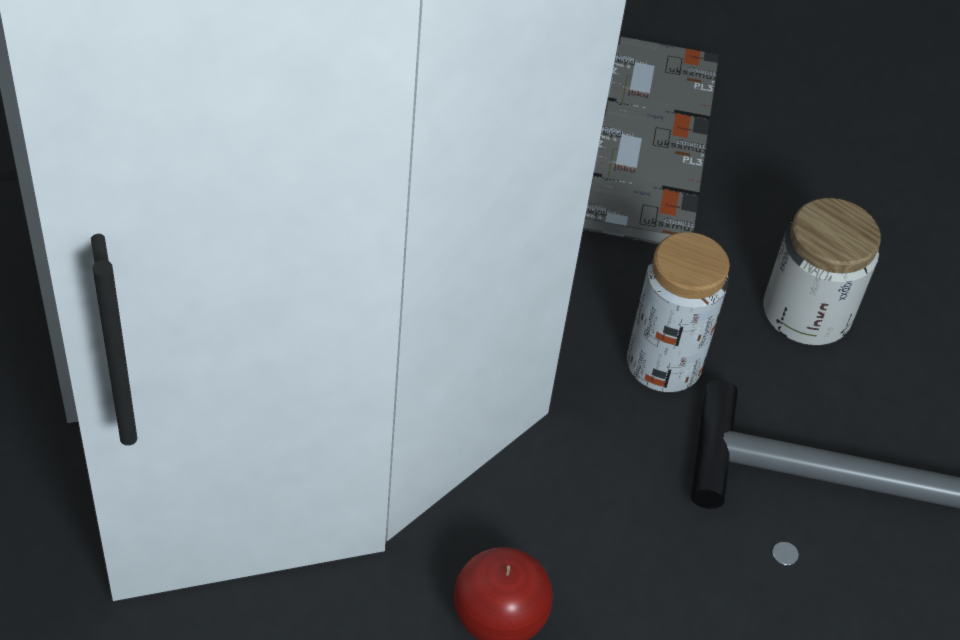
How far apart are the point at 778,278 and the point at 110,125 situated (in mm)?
714

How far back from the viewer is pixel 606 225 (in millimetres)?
1531

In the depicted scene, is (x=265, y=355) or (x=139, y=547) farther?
(x=139, y=547)

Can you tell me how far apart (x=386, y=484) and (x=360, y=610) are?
0.112 meters

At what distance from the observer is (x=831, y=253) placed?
4.572ft

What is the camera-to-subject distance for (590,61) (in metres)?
1.075

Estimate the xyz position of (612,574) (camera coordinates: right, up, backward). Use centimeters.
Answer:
(10.2, -19.7, -132.2)

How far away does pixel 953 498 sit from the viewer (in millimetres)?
1367

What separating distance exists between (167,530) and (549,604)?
0.282 metres

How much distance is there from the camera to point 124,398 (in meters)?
1.021

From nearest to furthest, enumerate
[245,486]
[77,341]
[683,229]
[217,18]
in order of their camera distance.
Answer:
[217,18] → [77,341] → [245,486] → [683,229]

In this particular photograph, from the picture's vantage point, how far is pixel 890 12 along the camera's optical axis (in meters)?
1.752

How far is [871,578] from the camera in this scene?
1.338 meters

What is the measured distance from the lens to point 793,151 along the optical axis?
5.311 feet

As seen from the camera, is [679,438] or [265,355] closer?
[265,355]

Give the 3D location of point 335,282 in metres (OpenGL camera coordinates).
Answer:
(-0.088, 0.023, -1.041)

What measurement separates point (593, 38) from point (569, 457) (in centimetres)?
43.5

